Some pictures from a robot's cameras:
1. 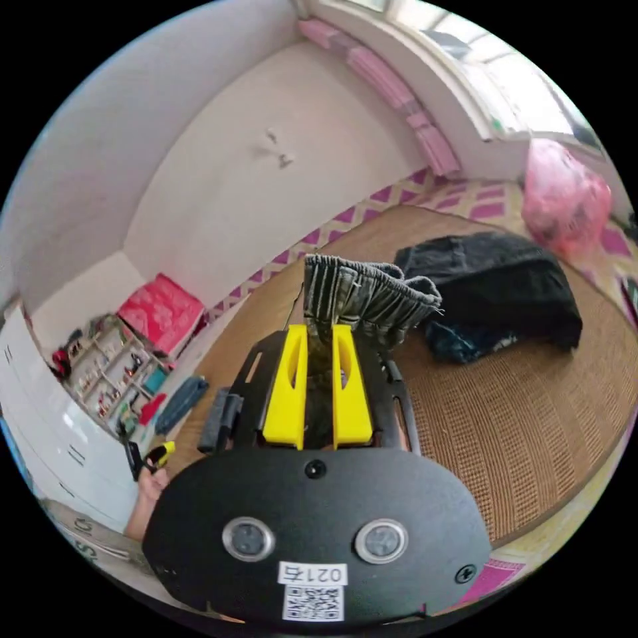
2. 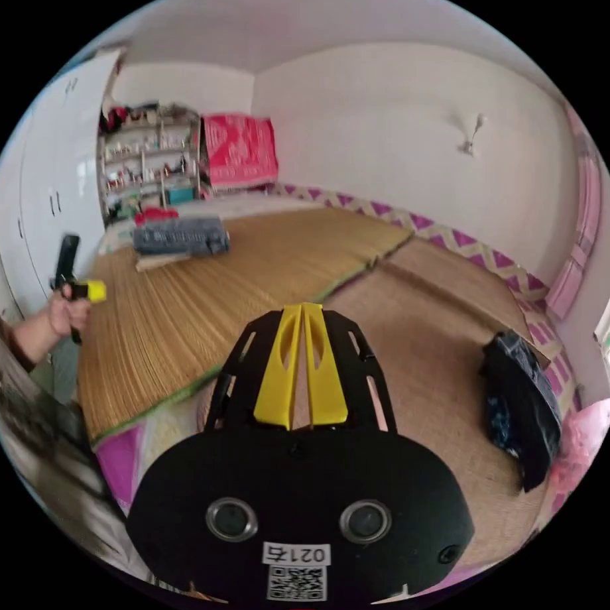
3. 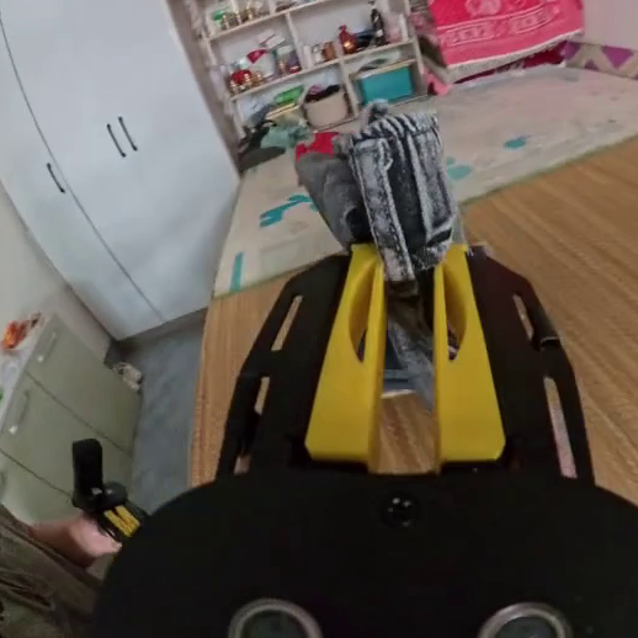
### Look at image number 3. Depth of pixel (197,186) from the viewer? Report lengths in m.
1.65 m

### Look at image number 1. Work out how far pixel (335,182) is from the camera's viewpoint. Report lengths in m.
1.41 m

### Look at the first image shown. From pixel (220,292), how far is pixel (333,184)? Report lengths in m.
1.82 m

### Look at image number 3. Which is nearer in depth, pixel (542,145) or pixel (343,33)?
pixel (542,145)

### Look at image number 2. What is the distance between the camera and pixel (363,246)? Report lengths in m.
0.89 m

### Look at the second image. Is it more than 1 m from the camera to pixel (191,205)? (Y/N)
Y

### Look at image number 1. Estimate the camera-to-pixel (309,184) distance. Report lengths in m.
1.44 m

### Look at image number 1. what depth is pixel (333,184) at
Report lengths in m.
1.43 m

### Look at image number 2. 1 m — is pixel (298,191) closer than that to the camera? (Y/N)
N

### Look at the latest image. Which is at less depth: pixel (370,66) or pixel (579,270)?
pixel (579,270)

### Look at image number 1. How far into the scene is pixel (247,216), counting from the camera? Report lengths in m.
1.66 m

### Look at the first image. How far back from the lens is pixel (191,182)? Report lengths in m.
1.42 m

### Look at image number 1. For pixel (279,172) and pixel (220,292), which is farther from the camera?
pixel (220,292)

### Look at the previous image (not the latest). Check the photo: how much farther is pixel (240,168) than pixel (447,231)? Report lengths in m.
0.56 m

